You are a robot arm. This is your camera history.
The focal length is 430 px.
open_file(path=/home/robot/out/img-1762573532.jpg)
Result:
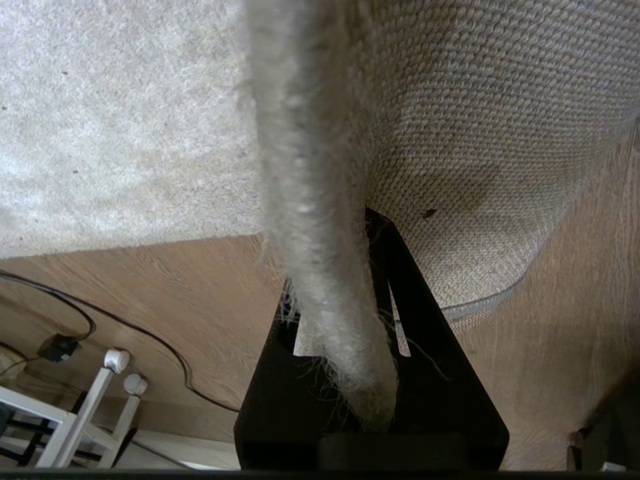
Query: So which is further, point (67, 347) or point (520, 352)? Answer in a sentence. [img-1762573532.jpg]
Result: Point (67, 347) is farther.
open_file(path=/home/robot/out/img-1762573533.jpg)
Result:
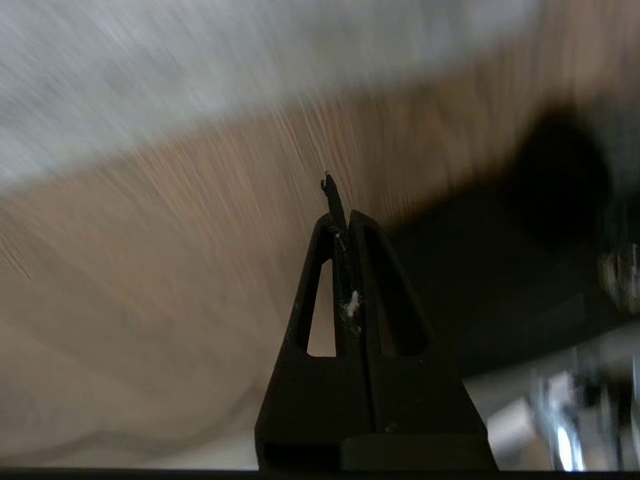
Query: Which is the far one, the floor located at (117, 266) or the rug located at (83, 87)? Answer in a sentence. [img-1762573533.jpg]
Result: The floor lies farther out.
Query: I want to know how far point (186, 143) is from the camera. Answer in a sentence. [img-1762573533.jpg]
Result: Point (186, 143) sits about 387 millimetres away.
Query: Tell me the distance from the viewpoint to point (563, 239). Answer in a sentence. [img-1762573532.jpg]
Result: It's 423 millimetres away.
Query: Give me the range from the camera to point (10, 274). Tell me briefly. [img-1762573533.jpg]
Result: Estimated at 454 millimetres.
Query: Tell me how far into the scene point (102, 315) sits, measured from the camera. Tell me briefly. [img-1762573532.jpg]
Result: Close to 822 millimetres.
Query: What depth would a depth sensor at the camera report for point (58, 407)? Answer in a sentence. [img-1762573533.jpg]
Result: Its depth is about 726 millimetres.
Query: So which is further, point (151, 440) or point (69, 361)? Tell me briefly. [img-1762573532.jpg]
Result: Probably point (151, 440).
